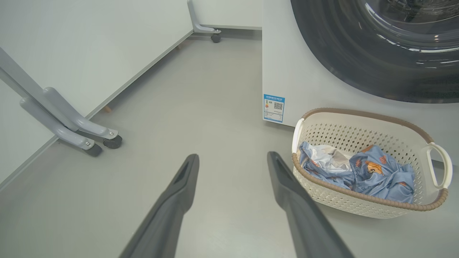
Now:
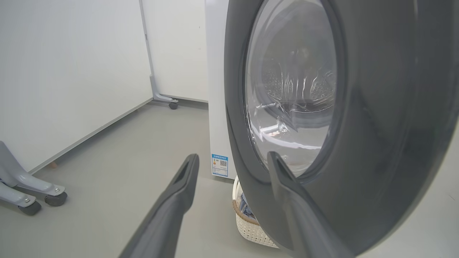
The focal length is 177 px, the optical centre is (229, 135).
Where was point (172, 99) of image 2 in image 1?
[214, 30]
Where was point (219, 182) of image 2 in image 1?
[272, 128]
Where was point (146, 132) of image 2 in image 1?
[189, 72]
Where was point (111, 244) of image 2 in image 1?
[163, 187]
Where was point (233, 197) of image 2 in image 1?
[293, 150]
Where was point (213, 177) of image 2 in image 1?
[265, 123]
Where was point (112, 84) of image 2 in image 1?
[146, 16]
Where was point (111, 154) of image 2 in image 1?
[157, 97]
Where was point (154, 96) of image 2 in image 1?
[194, 29]
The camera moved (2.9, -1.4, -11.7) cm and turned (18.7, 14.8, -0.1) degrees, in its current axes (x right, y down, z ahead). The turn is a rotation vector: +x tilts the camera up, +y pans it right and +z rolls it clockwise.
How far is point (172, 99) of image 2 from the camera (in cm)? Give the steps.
In image 1: (214, 30)
Lens distortion: small
With the camera's turn undone = (214, 30) rotated by (-18.7, -14.8, 0.1) degrees = (171, 94)
Parallax in y = 94 - 99 = -5 px, too small to triangulate
Estimated depth ≈ 138.4 cm
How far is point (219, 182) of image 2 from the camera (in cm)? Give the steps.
In image 1: (272, 128)
Lens distortion: small
With the camera's turn undone = (272, 128) rotated by (-18.7, -14.8, 0.1) degrees = (226, 187)
Parallax in x = 226 - 219 = 7 px, too small to triangulate
Estimated depth ≈ 74.7 cm
